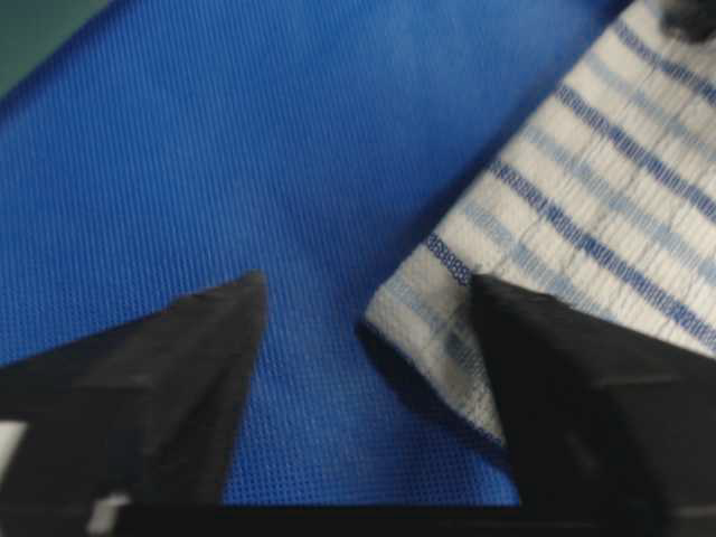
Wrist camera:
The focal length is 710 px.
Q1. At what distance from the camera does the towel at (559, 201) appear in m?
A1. 0.174

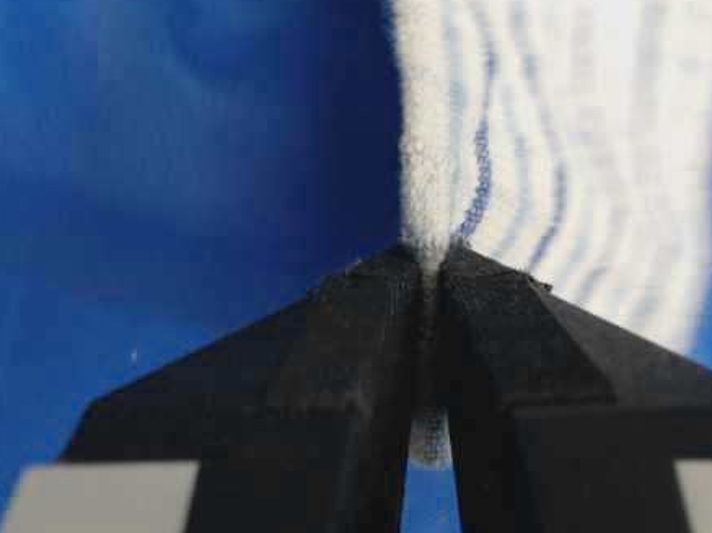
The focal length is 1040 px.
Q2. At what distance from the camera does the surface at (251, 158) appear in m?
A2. 0.252

